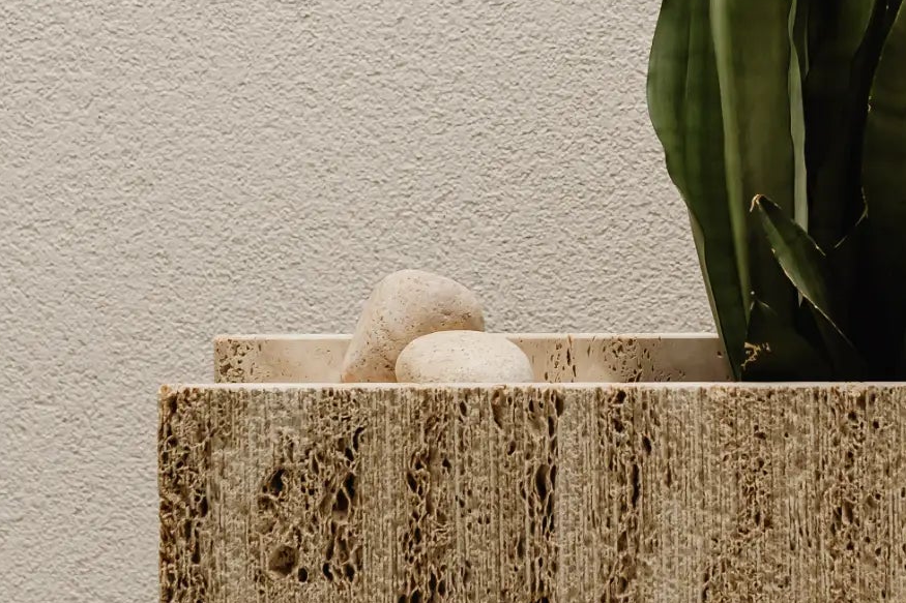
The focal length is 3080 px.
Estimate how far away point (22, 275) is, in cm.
242.9
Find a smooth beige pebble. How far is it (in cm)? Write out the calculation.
Position in the image: (405, 320)
Edges: (341, 363), (463, 284)
Apparent span = √((463 − 341)² + (363 − 284)²) = 145 px
Actual span ≈ 9.5 cm
Depth = focal length × actual span / apparent span = 3080 × 9.5 / 145 = 201.8 cm
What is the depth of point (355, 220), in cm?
243.1
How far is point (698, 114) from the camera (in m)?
1.912
